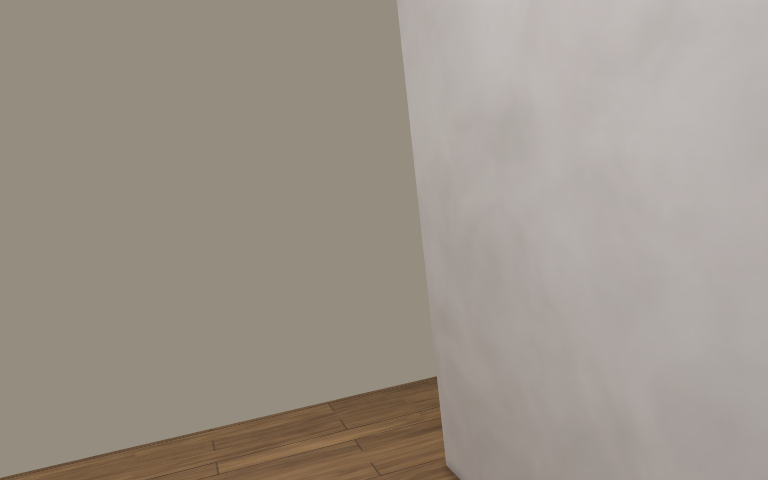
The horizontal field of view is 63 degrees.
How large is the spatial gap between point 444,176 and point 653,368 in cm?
107.2

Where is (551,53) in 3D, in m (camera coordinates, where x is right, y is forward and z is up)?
(0.405, 1.529, 0.451)

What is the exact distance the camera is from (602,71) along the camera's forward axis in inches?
53.75

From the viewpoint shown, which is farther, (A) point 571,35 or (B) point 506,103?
(B) point 506,103

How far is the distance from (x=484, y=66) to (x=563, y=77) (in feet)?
1.283

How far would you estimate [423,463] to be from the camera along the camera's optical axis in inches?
105.66

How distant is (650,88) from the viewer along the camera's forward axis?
124.0cm

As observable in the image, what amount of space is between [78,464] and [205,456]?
2.109 feet

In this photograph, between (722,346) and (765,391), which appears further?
(722,346)

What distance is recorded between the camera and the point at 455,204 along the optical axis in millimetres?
2176

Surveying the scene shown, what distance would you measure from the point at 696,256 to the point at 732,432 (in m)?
0.332

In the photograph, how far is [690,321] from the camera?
1.232m

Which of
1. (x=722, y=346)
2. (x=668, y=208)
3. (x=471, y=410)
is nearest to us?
(x=722, y=346)

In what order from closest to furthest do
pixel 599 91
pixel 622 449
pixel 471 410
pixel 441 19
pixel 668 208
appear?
pixel 668 208 → pixel 599 91 → pixel 622 449 → pixel 441 19 → pixel 471 410

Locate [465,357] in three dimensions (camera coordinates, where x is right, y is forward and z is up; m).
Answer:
(0.295, 2.290, -0.425)

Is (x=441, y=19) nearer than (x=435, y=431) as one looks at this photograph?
Yes

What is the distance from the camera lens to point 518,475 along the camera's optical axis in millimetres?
2029

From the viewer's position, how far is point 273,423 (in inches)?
129.53

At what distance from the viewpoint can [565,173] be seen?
1547mm

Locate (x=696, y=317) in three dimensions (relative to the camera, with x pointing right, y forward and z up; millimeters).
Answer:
(601, 1216, -149)

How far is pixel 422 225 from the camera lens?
2.497m

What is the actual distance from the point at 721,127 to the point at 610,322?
21.21 inches

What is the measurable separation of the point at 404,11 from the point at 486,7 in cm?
63.2
